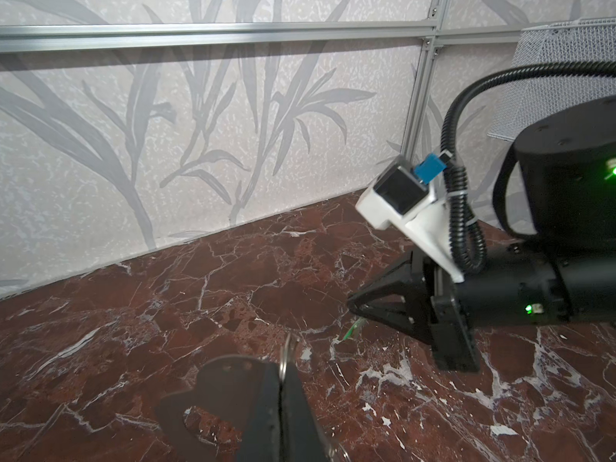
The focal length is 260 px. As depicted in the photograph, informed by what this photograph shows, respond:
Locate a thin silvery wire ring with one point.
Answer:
(288,349)

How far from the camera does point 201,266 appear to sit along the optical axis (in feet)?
1.747

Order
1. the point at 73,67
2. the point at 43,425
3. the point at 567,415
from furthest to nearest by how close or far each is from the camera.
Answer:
the point at 73,67 → the point at 567,415 → the point at 43,425

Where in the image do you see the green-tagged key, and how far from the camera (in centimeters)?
[352,330], 42.6 centimeters

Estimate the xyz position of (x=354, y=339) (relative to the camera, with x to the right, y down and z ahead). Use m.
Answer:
(0.069, 0.159, 0.417)

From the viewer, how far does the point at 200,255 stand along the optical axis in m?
0.562

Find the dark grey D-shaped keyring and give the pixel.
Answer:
(211, 382)

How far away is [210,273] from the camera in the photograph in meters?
0.520

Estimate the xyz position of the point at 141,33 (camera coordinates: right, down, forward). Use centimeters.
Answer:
(-27.9, -30.9, 40.7)

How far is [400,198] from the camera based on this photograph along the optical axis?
7.69 inches

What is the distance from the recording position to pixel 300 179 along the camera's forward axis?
74.7cm

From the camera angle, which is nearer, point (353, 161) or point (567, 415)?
point (567, 415)

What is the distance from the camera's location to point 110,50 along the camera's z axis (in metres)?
0.414

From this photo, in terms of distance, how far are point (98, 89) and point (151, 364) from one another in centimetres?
45.0

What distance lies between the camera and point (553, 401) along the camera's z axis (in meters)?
0.362

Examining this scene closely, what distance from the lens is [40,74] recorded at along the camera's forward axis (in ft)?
1.241

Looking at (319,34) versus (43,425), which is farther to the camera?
(319,34)

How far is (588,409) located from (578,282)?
310 millimetres

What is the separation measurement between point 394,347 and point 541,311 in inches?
9.82

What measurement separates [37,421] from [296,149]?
666mm
